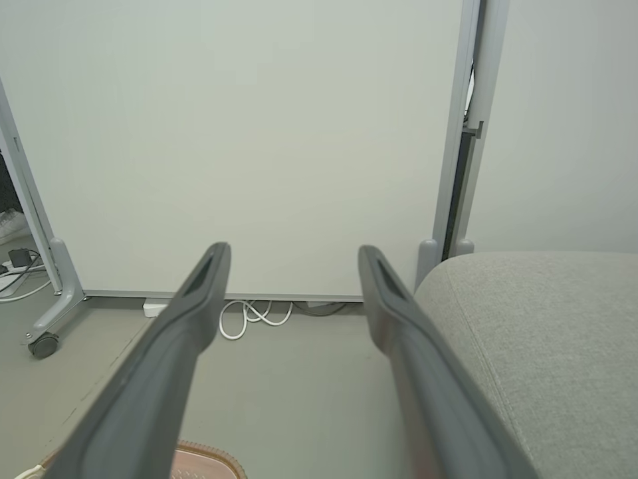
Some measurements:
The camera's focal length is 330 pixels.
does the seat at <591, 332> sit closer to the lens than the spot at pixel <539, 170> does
yes
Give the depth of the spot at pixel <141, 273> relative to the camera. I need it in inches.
Maybe 33.7 inches.
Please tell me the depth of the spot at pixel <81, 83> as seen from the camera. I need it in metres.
The spot at pixel <81, 83> sits about 0.641 metres away.
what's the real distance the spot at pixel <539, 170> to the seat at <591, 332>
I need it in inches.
About 19.4 inches, straight-line.
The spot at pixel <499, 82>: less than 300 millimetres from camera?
no
